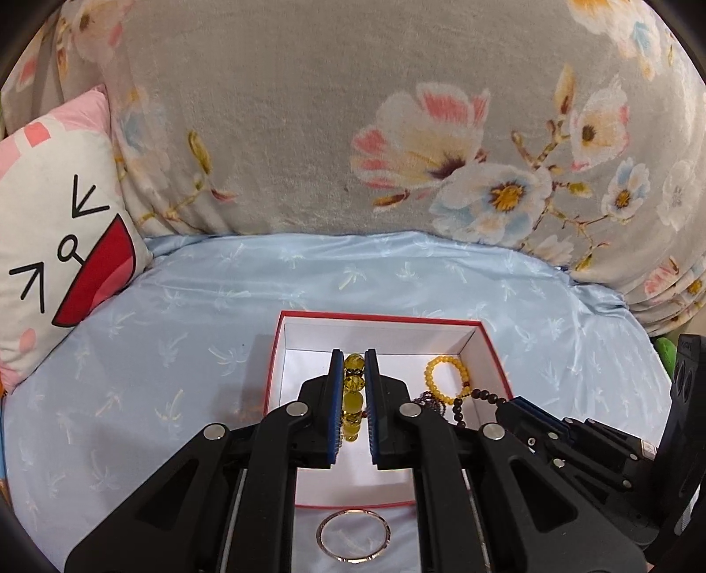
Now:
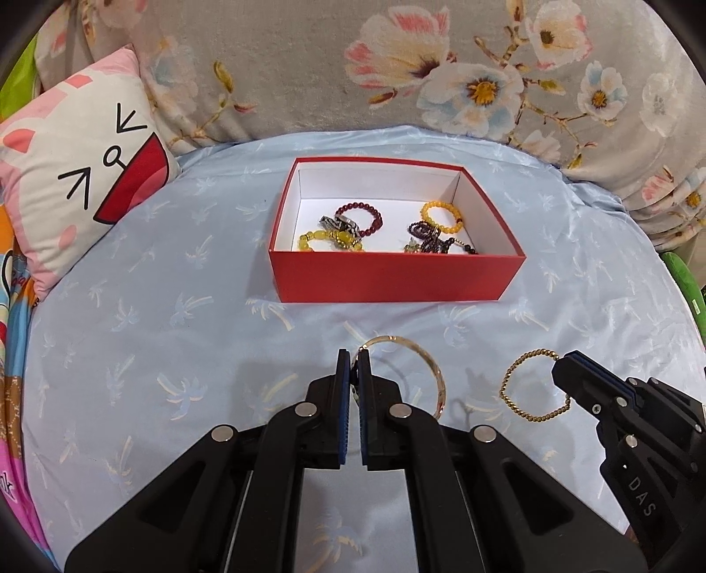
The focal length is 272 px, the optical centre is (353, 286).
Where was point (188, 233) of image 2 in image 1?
[156, 378]
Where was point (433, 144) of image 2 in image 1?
[442, 259]
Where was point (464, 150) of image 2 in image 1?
[475, 265]
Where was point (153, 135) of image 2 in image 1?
[117, 217]
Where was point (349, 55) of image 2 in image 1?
[357, 144]
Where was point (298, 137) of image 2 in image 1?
[285, 239]
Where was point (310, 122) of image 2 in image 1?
[301, 220]
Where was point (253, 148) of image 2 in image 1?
[231, 250]
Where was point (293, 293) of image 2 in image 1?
hidden
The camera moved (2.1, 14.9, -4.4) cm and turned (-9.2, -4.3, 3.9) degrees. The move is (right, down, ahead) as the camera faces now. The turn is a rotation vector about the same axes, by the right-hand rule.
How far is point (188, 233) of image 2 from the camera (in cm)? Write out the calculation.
Same point in image 1: (156, 378)
Lens distortion: too large to triangulate
Estimated depth ~ 31.0 cm
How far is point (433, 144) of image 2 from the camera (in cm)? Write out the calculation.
Same point in image 1: (442, 259)
Lens distortion: too large to triangulate
Estimated depth ~ 45.6 cm
